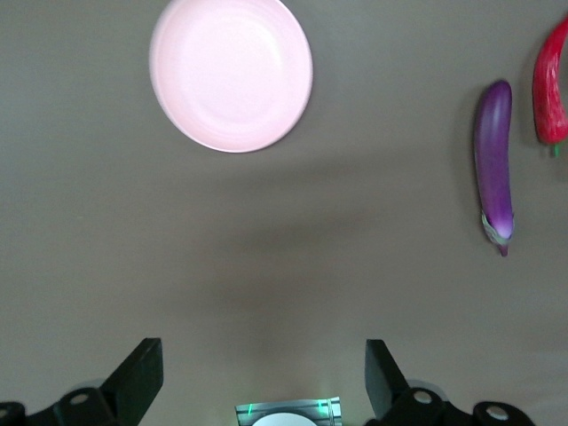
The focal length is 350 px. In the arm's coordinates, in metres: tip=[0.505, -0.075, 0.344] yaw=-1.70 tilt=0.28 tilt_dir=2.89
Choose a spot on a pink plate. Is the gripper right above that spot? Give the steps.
Pink plate: pixel (231, 73)
Spot straight below the gripper: (287, 173)
Error right in the picture: about -0.068 m
Error up in the picture: about 0.132 m
Picture right, in the arm's axes = (cos(yaw), sin(yaw)) = (cos(-1.70), sin(-1.70)) = (-0.129, -0.992)
Picture up, in the arm's axes = (-sin(yaw), cos(yaw)) = (0.992, -0.129)
Move = error right * picture right + error up * picture up = -0.068 * (-0.129, -0.992) + 0.132 * (0.992, -0.129) = (0.140, 0.050) m
Target = tip + move = (0.505, -0.075) + (0.140, 0.050) = (0.645, -0.025) m
Length of the move = sqrt(0.140^2 + 0.050^2) = 0.149 m
Lined up (within 0.02 m)? 0.149 >= 0.02, so no
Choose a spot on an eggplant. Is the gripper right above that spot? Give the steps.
Eggplant: pixel (494, 163)
Spot straight below the gripper: (287, 173)
Error right in the picture: about 0.278 m
Error up in the picture: about 0.013 m
Picture right, in the arm's axes = (cos(yaw), sin(yaw)) = (cos(-1.70), sin(-1.70)) = (-0.129, -0.992)
Picture up, in the arm's axes = (-sin(yaw), cos(yaw)) = (0.992, -0.129)
Move = error right * picture right + error up * picture up = 0.278 * (-0.129, -0.992) + 0.013 * (0.992, -0.129) = (-0.023, -0.277) m
Target = tip + move = (0.505, -0.075) + (-0.023, -0.277) = (0.482, -0.352) m
Length of the move = sqrt((-0.023)^2 + (-0.277)^2) = 0.278 m
Lined up (within 0.02 m)? 0.278 >= 0.02, so no
